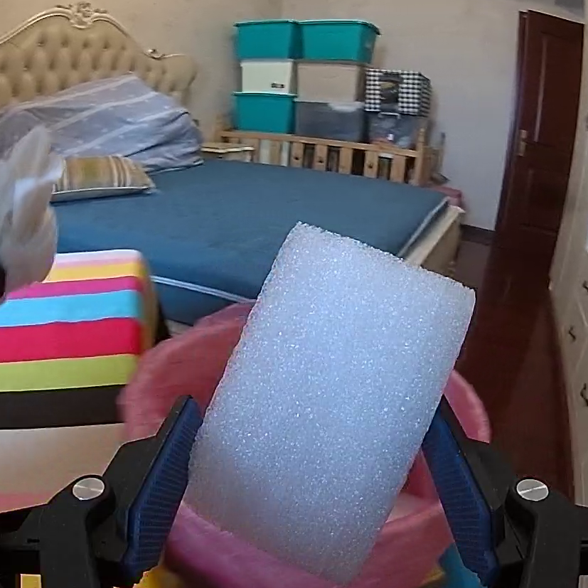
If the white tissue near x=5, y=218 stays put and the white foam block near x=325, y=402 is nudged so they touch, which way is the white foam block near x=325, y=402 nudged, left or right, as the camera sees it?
left
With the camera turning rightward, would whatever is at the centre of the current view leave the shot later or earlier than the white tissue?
later
